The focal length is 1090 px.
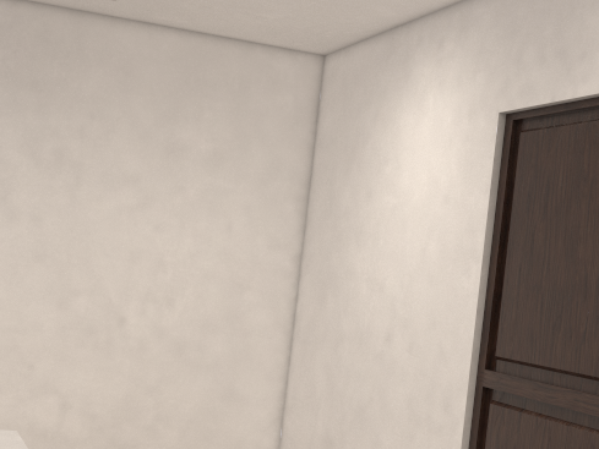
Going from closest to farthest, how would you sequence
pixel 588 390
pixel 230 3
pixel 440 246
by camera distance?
pixel 588 390, pixel 440 246, pixel 230 3

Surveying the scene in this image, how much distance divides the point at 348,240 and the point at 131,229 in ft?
4.29

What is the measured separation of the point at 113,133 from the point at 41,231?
72 cm

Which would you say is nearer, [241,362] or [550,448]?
[550,448]

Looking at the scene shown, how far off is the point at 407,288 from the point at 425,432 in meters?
0.75

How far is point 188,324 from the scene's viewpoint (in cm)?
657

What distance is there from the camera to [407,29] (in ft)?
19.1

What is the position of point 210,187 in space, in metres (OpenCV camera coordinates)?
(-0.55, -0.22, 6.63)

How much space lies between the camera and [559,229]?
440 centimetres

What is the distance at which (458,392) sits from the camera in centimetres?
485

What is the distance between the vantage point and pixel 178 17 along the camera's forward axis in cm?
627

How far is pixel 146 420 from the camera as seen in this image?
6474 millimetres

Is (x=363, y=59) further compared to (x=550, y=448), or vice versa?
(x=363, y=59)

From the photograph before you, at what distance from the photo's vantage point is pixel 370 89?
6.17m

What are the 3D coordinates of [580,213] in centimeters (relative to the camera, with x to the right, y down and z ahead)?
(108, -4, 428)

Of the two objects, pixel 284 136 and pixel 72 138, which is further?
pixel 284 136

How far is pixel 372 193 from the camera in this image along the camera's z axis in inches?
235

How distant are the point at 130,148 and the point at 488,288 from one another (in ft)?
8.41

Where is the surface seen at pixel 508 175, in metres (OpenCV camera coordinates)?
(0.91, -0.21, 4.80)

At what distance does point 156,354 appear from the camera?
6.50 metres

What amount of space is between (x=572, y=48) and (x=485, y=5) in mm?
787

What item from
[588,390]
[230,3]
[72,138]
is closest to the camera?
[588,390]

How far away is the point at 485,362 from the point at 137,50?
2961 millimetres
